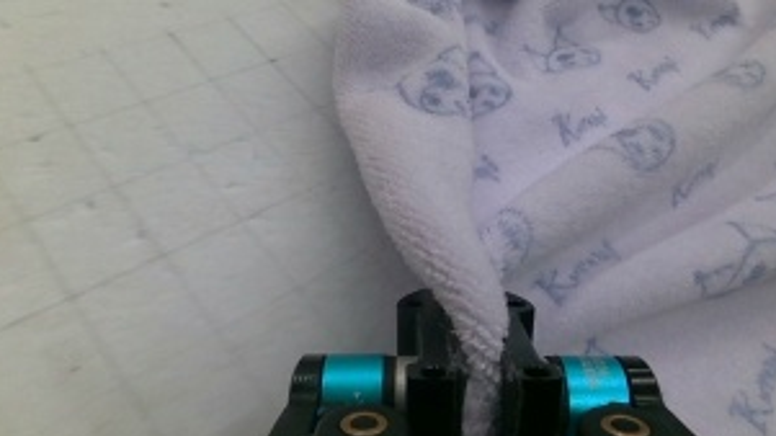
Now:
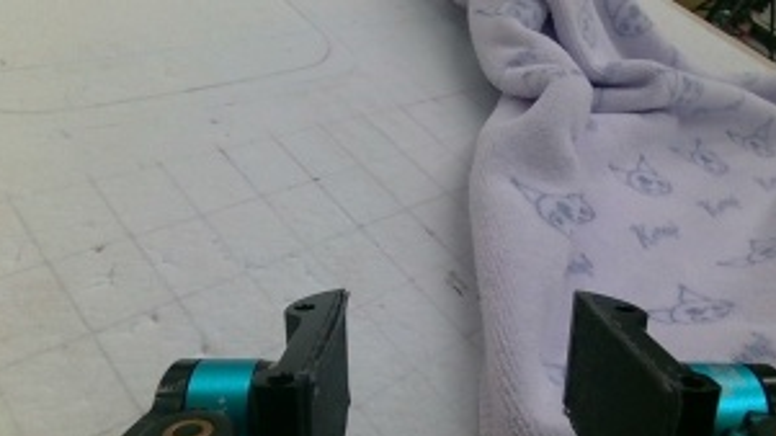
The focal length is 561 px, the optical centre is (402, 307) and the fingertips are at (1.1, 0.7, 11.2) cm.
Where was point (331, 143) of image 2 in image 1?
[293, 22]
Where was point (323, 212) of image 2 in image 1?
[278, 95]
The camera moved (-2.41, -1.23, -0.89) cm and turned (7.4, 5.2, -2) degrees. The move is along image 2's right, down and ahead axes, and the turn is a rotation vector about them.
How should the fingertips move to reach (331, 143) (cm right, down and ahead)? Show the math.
Same point in image 1: (293, 22)
Lens distortion: small
Without the rotation = (293, 22) rotated by (-7.4, -5.2, 2) degrees = (255, 99)
Shift in x = 255 - 331 = -76 px
Pixels from centre = 255 - 402 = -147 px
Depth = (focal length × move right - pixels from centre × move ahead) / shift = (561 × (-2.41) - (-147) × (-0.89)) / (-76) = (-1352.01 - 130.83) / (-76) = -1482.84 / (-76) = 19.5 cm
Right of the camera = (x - centre x) × depth / focal length = (331 - 402) × 19.5 / 561 = -2.5 cm
Down from the camera = (y - centre y) × depth / focal length = (143 - 307) × 19.5 / 561 = -5.7 cm
Offset = (right, down, depth) - fingertips = (-2.5, -5.7, 19.5) - (1.1, 0.7, 11.2) = (-3.6, -6.4, 8.3) cm
Is that point where the fingertips would close? no
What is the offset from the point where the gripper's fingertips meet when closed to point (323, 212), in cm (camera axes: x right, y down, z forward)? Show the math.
Same point in image 1: (278, 95)
Lens distortion: small
Without the rotation = (278, 95) rotated by (-7.4, -5.2, 2) degrees = (236, 166)
Shift in x = 236 - 323 = -87 px
Pixels from centre = 236 - 402 = -166 px
Depth = (focal length × move right - pixels from centre × move ahead) / shift = (561 × (-2.41) - (-166) × (-0.89)) / (-87) = (-1352.01 - 147.74) / (-87) = -1499.75 / (-87) = 17.2 cm
Right of the camera = (x - centre x) × depth / focal length = (323 - 402) × 17.2 / 561 = -2.4 cm
Down from the camera = (y - centre y) × depth / focal length = (212 - 307) × 17.2 / 561 = -2.9 cm
Offset = (right, down, depth) - fingertips = (-2.4, -2.9, 17.2) - (1.1, 0.7, 11.2) = (-3.5, -3.6, 6.0) cm
Is that point where the fingertips would close? no
